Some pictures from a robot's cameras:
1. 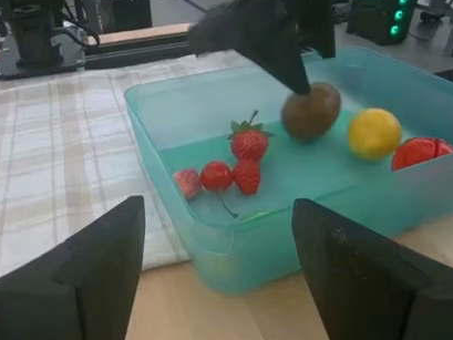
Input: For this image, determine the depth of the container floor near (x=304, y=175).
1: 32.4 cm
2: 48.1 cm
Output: 1
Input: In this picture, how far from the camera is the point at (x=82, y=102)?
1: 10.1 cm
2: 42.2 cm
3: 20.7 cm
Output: 2
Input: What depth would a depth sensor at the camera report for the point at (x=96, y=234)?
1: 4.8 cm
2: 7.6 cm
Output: 2
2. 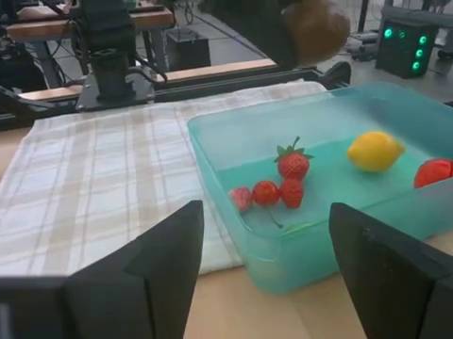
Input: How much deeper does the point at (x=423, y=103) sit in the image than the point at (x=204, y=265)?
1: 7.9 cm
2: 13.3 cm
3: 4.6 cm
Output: 1
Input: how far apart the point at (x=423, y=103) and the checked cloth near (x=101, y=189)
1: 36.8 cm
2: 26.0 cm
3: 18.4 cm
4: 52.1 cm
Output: 1
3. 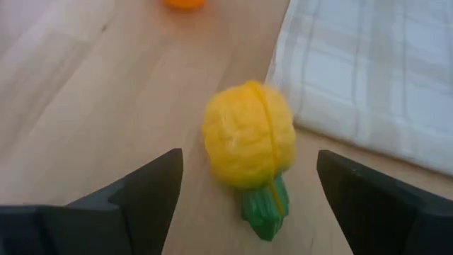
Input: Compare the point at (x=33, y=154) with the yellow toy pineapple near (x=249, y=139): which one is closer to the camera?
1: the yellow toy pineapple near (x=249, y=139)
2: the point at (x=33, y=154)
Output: 1
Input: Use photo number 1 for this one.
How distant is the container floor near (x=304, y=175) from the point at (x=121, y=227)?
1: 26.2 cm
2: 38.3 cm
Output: 1
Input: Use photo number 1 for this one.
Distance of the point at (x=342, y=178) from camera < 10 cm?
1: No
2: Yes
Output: 1
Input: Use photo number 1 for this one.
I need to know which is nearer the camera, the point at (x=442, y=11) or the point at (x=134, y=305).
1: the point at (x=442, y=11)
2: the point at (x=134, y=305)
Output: 2
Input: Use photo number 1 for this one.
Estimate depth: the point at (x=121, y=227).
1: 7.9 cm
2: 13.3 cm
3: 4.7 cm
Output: 1
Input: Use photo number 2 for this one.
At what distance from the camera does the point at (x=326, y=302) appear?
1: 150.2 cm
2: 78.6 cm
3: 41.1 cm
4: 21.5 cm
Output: 4
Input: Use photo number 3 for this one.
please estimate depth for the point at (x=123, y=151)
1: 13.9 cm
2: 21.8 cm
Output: 1
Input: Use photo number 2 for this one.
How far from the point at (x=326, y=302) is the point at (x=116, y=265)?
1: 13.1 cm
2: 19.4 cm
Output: 2
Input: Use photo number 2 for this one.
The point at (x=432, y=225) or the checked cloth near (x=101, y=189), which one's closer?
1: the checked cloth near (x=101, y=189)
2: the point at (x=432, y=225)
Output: 2
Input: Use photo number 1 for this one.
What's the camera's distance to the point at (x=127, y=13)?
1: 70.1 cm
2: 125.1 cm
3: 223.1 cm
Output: 3
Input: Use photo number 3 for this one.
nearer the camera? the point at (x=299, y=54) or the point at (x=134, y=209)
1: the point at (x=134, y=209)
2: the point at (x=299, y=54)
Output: 1
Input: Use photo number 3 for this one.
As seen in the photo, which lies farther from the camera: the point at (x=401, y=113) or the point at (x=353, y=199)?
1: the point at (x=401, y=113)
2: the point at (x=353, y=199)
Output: 1
